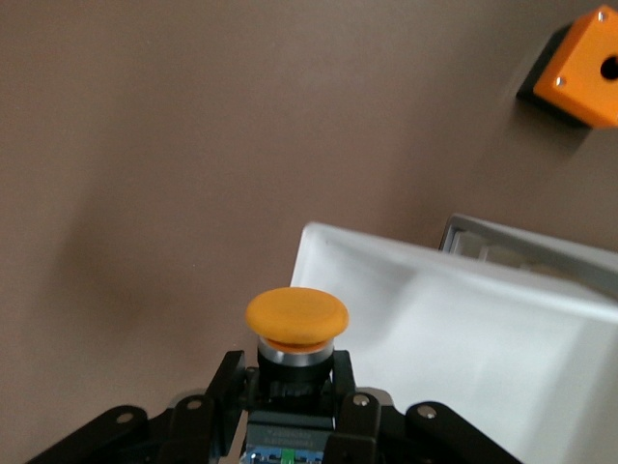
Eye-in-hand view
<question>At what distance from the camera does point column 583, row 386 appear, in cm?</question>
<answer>22.3</answer>
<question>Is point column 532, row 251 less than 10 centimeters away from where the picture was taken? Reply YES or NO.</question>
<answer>NO</answer>
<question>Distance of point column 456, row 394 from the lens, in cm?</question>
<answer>22.6</answer>
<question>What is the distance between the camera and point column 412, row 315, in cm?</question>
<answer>20.6</answer>
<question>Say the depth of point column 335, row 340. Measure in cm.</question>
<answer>21.8</answer>
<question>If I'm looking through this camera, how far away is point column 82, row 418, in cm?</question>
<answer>48.0</answer>
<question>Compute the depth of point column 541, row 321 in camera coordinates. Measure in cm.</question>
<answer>20.8</answer>
